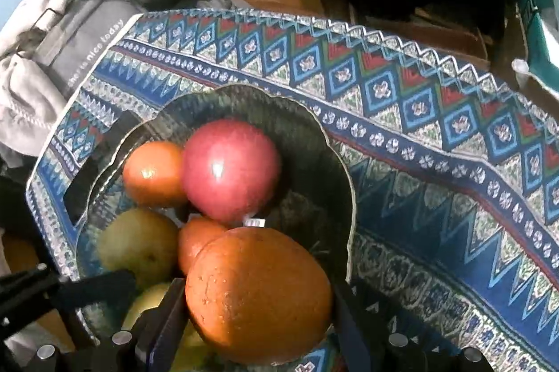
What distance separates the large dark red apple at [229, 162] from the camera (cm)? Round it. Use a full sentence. Along the camera's viewing axis, the large dark red apple at [229, 162] is 16cm out.
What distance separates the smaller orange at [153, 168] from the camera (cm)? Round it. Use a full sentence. Along the camera's viewing axis, the smaller orange at [153, 168] is 20cm out.
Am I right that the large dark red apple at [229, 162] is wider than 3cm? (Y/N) Y
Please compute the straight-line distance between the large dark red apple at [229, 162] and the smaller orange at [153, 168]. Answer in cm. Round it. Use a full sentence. The estimated distance from the smaller orange at [153, 168] to the large dark red apple at [229, 162] is 8cm.
